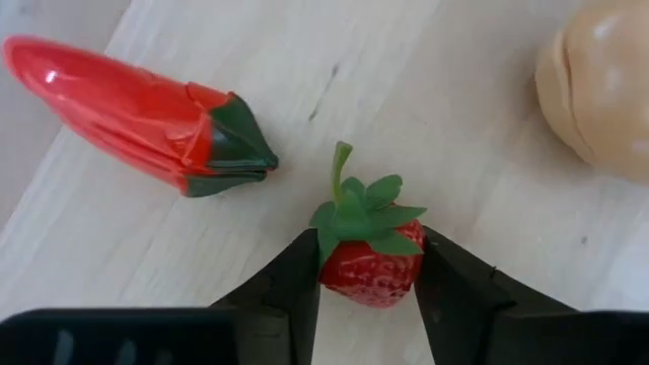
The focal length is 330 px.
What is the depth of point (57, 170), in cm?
10.8
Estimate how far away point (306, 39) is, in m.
0.109
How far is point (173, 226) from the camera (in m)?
0.108
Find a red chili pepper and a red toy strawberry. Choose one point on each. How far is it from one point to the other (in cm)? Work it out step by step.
Red chili pepper: pixel (178, 128), depth ≈ 8.0 cm
Red toy strawberry: pixel (370, 229), depth ≈ 8.7 cm
Gap in the image plane ≈ 5.4 cm
Depth gap = 8.7 - 8.0 = 0.7 cm
Total distance = √(gap in the image plane² + depth gap²) = √(5.4² + 0.7²) = 5.4 cm
